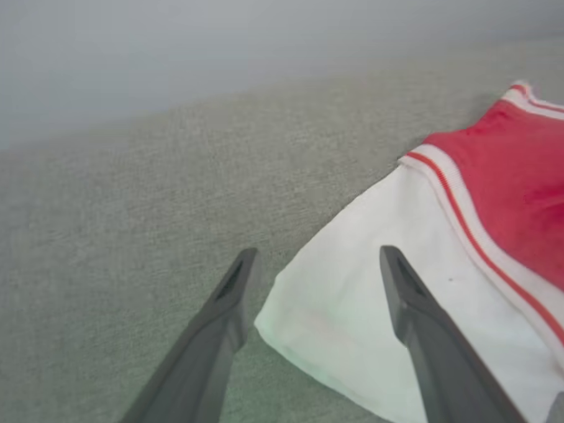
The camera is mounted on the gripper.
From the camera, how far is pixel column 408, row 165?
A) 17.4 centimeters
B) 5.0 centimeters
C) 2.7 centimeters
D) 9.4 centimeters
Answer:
A
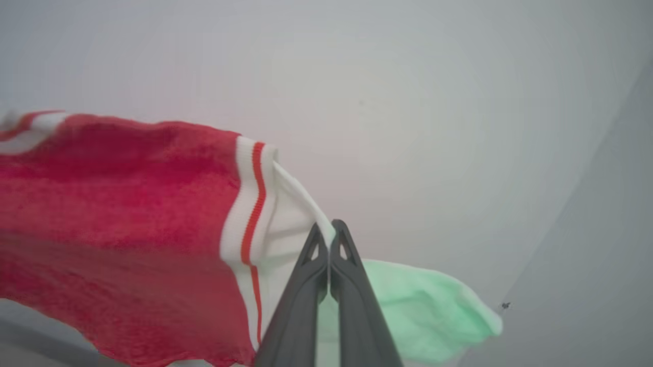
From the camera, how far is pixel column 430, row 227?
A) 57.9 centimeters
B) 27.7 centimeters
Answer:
B
